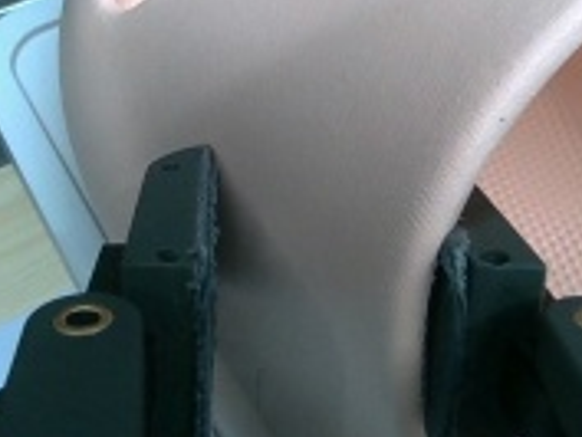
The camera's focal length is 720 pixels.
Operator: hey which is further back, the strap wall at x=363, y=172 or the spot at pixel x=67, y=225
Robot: The spot at pixel x=67, y=225
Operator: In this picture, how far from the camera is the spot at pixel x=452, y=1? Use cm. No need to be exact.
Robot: Around 8 centimetres
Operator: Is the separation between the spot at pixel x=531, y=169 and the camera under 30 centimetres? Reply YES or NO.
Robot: YES
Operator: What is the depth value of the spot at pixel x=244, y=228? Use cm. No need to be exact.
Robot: Around 10 centimetres
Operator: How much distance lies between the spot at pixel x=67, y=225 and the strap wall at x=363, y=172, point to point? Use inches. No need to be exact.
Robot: Around 3 inches
